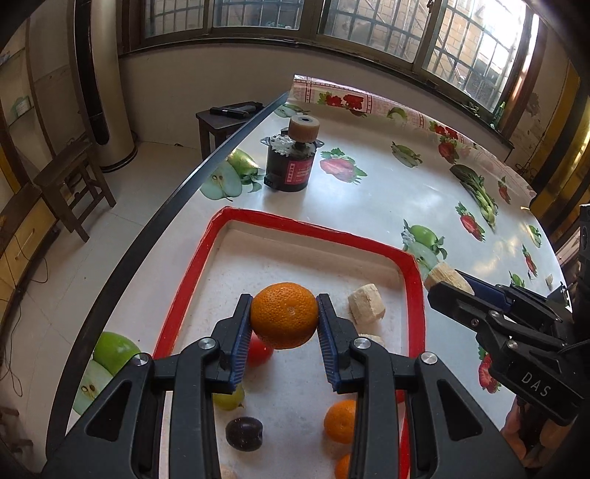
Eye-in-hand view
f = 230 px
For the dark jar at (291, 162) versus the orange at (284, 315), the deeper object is the dark jar.
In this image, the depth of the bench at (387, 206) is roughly 292 millimeters.
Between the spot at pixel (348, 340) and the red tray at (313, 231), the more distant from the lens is the red tray at (313, 231).
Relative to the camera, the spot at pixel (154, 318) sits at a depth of 159 millimeters.
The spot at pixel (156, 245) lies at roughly 182 millimeters from the camera.
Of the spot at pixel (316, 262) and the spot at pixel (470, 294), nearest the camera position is the spot at pixel (470, 294).
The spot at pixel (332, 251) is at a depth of 224 millimeters.
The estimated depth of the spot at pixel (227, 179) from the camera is 257 millimeters.
